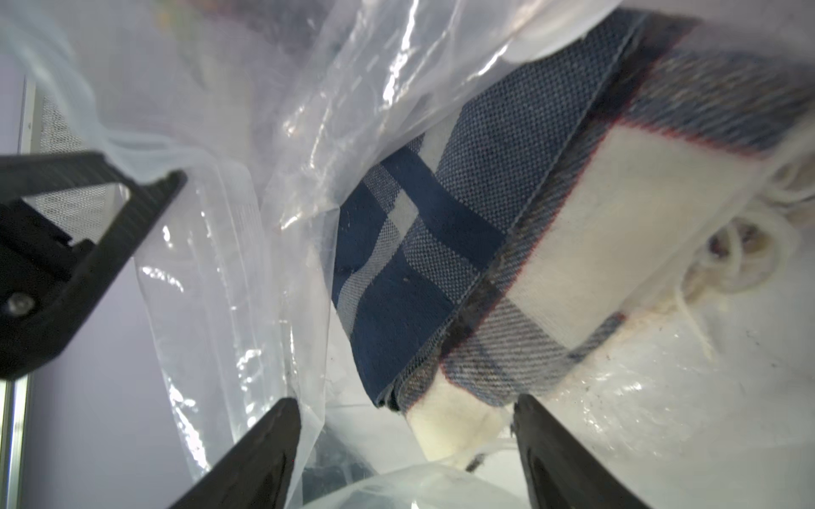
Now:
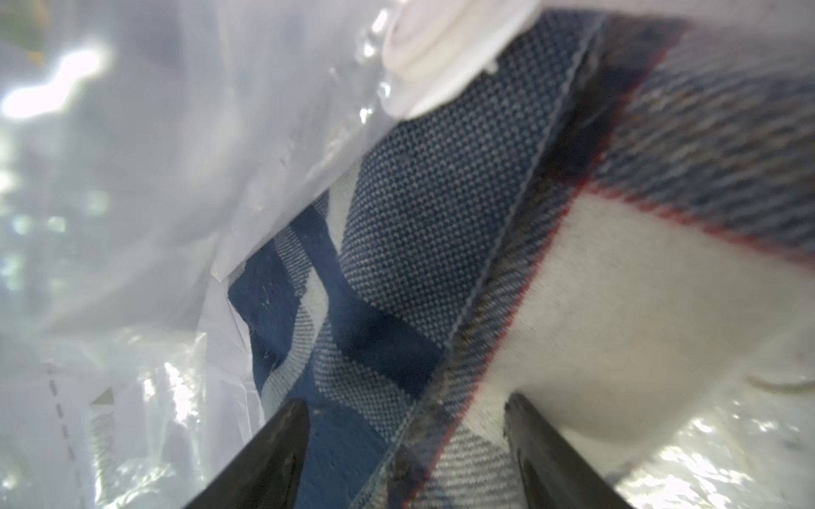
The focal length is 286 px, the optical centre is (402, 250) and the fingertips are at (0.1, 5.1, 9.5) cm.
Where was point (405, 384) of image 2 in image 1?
[473, 261]
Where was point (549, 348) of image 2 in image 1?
[578, 234]
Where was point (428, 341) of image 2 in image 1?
[495, 230]
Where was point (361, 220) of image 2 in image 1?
[460, 143]
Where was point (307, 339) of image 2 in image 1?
[391, 242]
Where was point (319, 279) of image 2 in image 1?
[408, 197]
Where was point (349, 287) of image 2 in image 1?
[444, 190]
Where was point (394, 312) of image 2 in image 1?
[474, 208]
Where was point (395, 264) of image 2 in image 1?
[480, 173]
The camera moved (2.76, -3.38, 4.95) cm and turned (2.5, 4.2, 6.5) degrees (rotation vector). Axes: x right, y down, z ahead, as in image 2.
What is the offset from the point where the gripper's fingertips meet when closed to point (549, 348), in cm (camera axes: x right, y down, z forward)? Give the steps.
In image 1: (578, 234)
Lens distortion: small
Corrected for the turn = (578, 234) rotated by (-2.5, -4.2, -6.5) degrees = (548, 229)
Shift in y = 229 - 348 = -119 px
Pixels from centre = 229 - 250 = -21 px
Depth = (focal length * move down - pixels from centre * move ahead) / shift = (286 * (-3.38) - (-21) * 4.95) / (-119) = (-966.68 - (-103.95)) / (-119) = -862.73 / (-119) = 7.2 cm
Right of the camera ~ 3.8 cm
Down from the camera ~ 2.3 cm
Offset = (right, down, depth) - fingertips = (3.8, 2.3, 7.2) - (0.1, 5.1, 9.5) = (3.7, -2.8, -2.3) cm
Is that point where the fingertips would close? no
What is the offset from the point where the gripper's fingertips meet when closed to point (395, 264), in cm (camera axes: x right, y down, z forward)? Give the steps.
In image 1: (480, 173)
Lens distortion: small, but non-square pixels can throw off triangulation
Depth ~ 9.3 cm
Right of the camera = (x - centre x) * depth / focal length = (395 - 402) * 9.3 / 286 = -0.2 cm
Down from the camera = (y - centre y) * depth / focal length = (264 - 250) * 9.3 / 286 = 0.5 cm
Offset = (right, down, depth) - fingertips = (-0.2, 0.5, 9.3) - (0.1, 5.1, 9.5) = (-0.3, -4.6, -0.2) cm
Is that point where the fingertips would close? no
